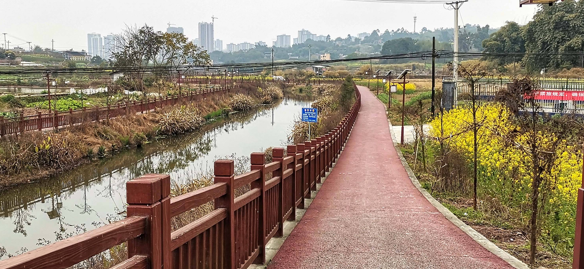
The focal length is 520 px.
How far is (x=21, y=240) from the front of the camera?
1185cm

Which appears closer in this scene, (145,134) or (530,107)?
(530,107)

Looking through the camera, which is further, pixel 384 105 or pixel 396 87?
pixel 384 105

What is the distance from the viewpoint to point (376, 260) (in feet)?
21.0

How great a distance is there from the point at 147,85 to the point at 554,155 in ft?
152

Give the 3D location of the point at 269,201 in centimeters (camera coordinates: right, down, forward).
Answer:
(-28, 81, 632)

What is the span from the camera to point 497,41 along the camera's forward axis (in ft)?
235

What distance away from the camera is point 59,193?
16300 millimetres

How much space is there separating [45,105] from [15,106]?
1.78 metres

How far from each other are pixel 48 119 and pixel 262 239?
18.4 m

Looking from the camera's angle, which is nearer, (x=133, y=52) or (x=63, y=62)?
(x=133, y=52)

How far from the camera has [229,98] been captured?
45353 millimetres

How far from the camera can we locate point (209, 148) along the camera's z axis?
2598 cm

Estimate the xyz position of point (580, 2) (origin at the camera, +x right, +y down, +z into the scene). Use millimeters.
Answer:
(28444, -13019, 52653)

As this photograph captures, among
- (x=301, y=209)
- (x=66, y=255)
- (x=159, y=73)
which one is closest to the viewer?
(x=66, y=255)

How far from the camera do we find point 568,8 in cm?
5291

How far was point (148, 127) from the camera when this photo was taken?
2759 cm

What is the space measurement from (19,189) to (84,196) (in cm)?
216

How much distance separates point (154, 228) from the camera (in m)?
2.68

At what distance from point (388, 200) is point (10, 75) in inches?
2907

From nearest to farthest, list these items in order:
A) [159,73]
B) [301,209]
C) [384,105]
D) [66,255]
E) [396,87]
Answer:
[66,255] < [301,209] < [396,87] < [384,105] < [159,73]

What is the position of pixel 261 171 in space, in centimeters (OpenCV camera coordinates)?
(-32, 38, 539)

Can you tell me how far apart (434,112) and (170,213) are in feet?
71.4
